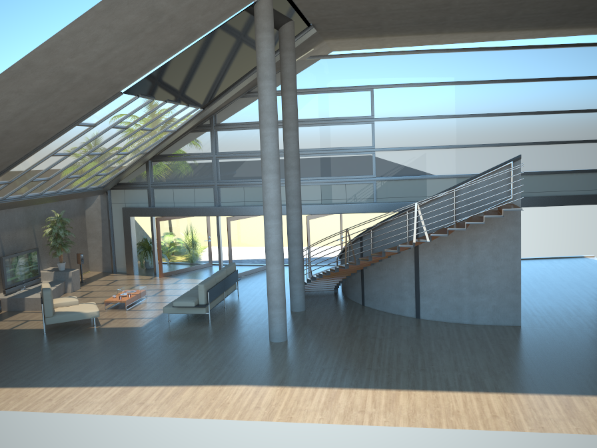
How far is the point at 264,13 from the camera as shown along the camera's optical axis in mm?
11424

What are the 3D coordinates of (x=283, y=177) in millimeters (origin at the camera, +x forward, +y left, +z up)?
(18217, 461, 1451)

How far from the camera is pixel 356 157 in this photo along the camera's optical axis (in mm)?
17815

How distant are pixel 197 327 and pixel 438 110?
9491 mm

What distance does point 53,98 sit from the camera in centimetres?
1061

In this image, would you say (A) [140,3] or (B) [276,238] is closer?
(A) [140,3]

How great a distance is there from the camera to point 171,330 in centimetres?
1338

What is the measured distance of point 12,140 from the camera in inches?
450

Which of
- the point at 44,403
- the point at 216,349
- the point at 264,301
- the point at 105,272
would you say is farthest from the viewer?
the point at 105,272

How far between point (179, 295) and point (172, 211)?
335 cm

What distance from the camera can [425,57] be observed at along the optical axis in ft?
56.9

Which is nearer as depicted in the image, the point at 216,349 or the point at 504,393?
the point at 504,393

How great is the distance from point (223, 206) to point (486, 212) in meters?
9.09

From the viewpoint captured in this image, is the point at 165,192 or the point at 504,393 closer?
the point at 504,393

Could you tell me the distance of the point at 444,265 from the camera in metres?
13.0

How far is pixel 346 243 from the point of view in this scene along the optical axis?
13029 mm

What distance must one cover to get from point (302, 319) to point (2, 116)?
7.52 meters

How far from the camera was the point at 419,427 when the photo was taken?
8.27 m

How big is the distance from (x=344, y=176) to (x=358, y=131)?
4.65ft

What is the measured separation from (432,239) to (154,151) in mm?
9947

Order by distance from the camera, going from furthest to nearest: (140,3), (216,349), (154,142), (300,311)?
(154,142), (300,311), (216,349), (140,3)

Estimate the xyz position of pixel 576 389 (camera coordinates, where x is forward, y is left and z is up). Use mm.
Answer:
(9308, -4365, -2592)

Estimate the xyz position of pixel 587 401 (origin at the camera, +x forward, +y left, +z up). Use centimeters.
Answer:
(886, -432, -265)
